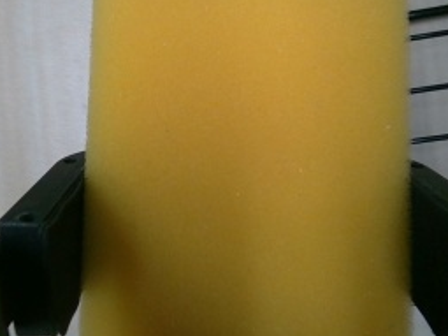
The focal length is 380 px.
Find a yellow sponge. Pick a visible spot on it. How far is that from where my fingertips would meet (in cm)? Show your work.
Where the fingertips would meet: pixel (228, 166), depth: about 11.2 cm
Yellow sponge: pixel (246, 175), depth: about 6.8 cm
Ahead = object depth - fingertip depth = 6.8 - 11.2 = -4.4 cm
Right of the fingertips: about 0.0 cm
Down from the fingertips: about -0.1 cm
Total distance = sqrt(ahead^2 + right^2 + down^2) = sqrt((-4.4)^2 + 0.0^2 + (-0.1)^2) = 4.4 cm
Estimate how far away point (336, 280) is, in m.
0.068
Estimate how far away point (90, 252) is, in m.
0.072
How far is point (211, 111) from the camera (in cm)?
6.9
